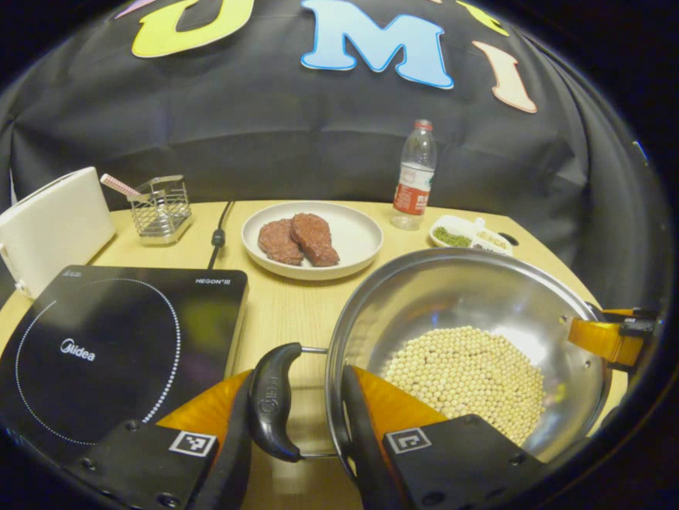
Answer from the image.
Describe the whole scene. A light wooden table holds a black Midea cooktop on the left and a steel pot with pale round pieces on the right. Behind them are a white plate with two brown meat-like pieces, a wire basket, a plastic bottle and a small dish with something green. A dark cloth with colourful letters hangs at the back, and black and orange gripper fingers reach in from below.
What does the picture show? A robot gripper's view of a table with a cooktop, a metal pot holding pale round beans or beads, and a plate of brown meat-like patties.
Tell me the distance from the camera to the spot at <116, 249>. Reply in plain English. It's roughly 12.8 in from the lens.
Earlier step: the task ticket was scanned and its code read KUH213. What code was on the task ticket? KUH213
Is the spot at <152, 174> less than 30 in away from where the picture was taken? yep
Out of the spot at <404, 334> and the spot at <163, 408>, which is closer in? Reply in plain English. The spot at <163, 408>, it seems.
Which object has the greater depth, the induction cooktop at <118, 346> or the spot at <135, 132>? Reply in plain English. The spot at <135, 132>, I'd say.
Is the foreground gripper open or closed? The foreground gripper is open.
